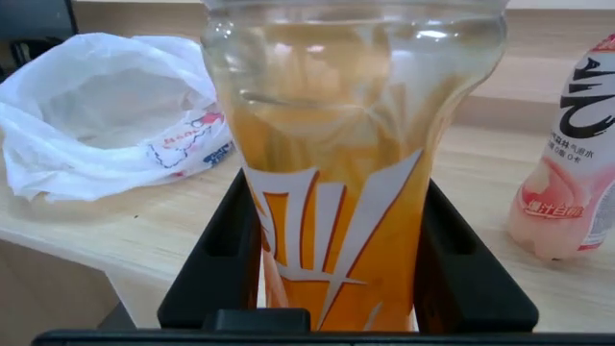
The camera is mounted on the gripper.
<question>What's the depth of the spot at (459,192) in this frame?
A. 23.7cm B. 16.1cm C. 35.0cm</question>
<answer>C</answer>
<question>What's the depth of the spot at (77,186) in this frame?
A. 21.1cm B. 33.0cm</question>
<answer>B</answer>
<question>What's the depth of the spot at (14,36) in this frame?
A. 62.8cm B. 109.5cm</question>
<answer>A</answer>
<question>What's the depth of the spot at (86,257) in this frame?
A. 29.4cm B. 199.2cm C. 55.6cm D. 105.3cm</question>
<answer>A</answer>
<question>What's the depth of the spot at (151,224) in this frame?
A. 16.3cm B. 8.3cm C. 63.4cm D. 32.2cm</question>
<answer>D</answer>
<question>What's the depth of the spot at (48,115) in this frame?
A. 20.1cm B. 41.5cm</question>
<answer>B</answer>
